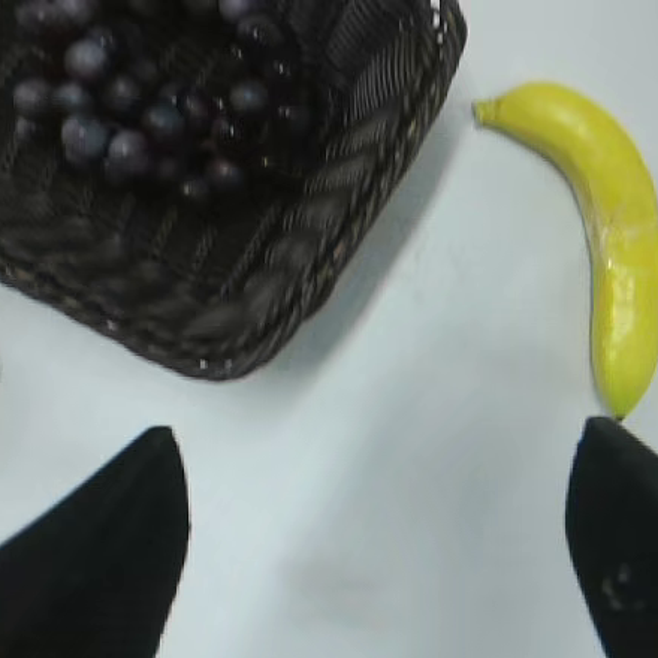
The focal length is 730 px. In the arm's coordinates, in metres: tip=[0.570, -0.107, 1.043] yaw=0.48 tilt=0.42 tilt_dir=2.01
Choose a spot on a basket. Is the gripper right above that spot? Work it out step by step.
Basket: pixel (283, 284)
Going straight down, the gripper lands at: (365, 379)
Offset right in the picture ≈ -0.033 m
Offset up in the picture ≈ 0.043 m
Picture right, in the arm's axes = (cos(yaw), sin(yaw)) = (cos(0.48), sin(0.48)) = (0.887, 0.462)
Picture up, in the arm's axes = (-sin(yaw), cos(yaw)) = (-0.462, 0.887)
Move = offset right × picture right + offset up × picture up = -0.033 × (0.887, 0.462) + 0.043 × (-0.462, 0.887) = (-0.049, 0.023) m
Target = tip + move = (0.570, -0.107) + (-0.049, 0.023) = (0.521, -0.084) m
Length of the move = √((-0.049)² + 0.023²) = 0.054 m
Lined up (within 0.02 m)? 0.054 ≥ 0.02, so no
